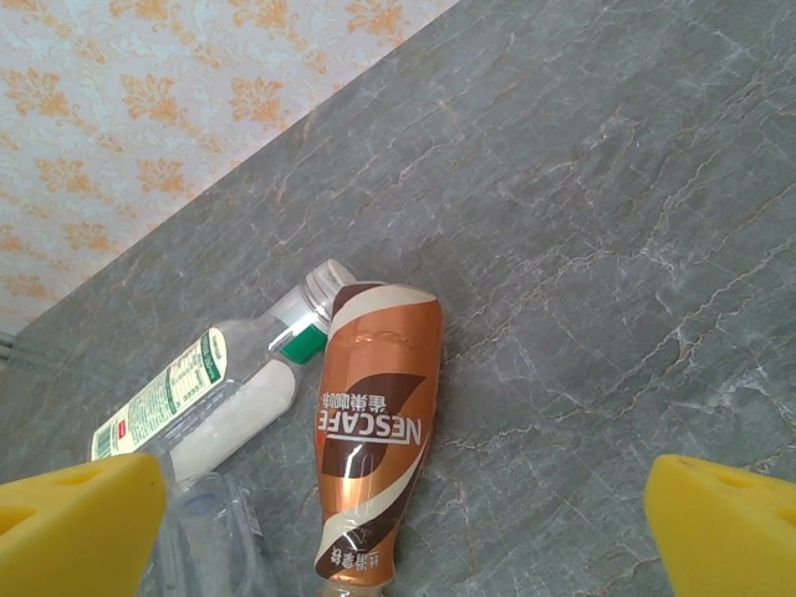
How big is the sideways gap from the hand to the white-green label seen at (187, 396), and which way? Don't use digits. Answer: Left: one hundred twenty-six millimetres.
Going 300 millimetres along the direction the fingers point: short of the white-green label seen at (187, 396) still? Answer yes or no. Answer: No.
